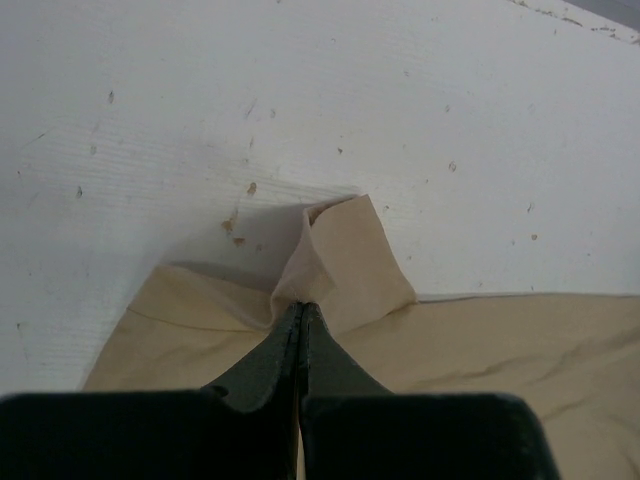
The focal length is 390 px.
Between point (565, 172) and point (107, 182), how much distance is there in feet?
1.236

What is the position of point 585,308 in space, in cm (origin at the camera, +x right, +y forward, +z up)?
(25.5, 38.0, -6.4)

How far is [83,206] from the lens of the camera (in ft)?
0.790

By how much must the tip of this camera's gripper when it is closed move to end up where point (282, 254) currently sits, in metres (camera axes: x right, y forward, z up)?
(-0.024, 0.134, 0.016)

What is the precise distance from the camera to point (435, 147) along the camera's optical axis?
31.2cm

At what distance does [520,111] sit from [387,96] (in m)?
0.128

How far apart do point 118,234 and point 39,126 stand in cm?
7.7

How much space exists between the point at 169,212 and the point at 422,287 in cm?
20.2

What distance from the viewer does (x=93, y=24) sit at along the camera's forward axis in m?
0.233

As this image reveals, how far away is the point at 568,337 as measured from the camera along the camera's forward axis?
1.238 feet

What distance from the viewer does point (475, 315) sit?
13.39 inches

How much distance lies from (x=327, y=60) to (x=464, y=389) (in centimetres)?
29.6

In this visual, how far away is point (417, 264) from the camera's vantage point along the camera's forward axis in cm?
31.8

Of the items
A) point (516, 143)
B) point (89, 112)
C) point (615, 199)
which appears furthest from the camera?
point (615, 199)

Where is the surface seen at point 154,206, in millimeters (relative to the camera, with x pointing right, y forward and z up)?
(-112, 253, 24)

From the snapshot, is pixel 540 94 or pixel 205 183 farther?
pixel 540 94

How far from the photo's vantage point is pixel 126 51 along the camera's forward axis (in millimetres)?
240

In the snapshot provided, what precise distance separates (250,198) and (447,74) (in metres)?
0.186

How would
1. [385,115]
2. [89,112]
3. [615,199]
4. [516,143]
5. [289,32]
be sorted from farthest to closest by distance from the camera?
[615,199], [516,143], [385,115], [289,32], [89,112]

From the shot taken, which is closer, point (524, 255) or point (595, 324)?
point (524, 255)

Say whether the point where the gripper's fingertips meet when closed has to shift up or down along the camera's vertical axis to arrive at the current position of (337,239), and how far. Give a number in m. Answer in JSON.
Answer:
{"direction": "up", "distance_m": 0.027}

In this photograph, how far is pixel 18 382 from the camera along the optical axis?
24.0cm

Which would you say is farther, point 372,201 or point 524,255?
point 524,255

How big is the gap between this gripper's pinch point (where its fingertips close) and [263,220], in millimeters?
139

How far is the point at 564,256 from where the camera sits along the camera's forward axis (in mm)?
366

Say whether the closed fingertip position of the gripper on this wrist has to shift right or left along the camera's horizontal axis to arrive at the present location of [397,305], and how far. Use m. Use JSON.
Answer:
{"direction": "right", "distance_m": 0.064}

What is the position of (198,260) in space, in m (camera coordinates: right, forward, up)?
(-0.087, 0.265, -0.012)
